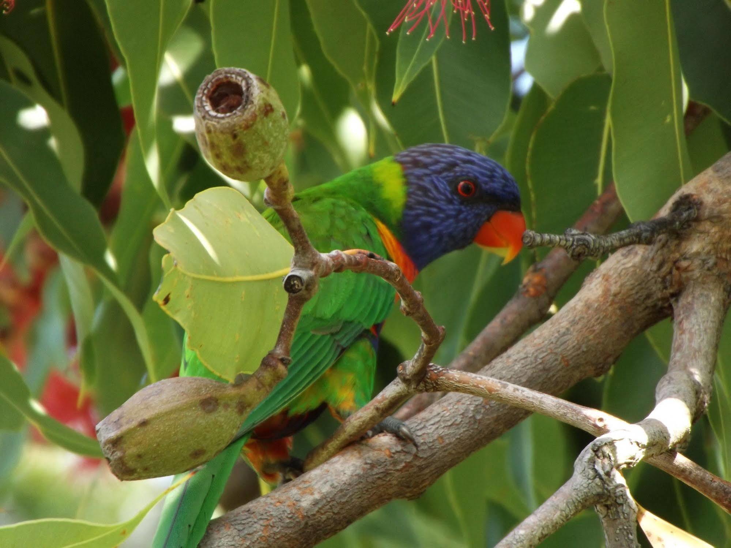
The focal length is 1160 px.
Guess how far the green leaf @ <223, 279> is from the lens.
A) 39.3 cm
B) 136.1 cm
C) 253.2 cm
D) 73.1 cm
A
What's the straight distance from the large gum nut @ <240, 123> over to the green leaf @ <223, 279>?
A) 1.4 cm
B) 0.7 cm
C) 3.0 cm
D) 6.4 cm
D
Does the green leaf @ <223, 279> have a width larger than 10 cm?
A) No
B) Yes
A
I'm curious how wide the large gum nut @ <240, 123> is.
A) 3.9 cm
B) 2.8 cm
B
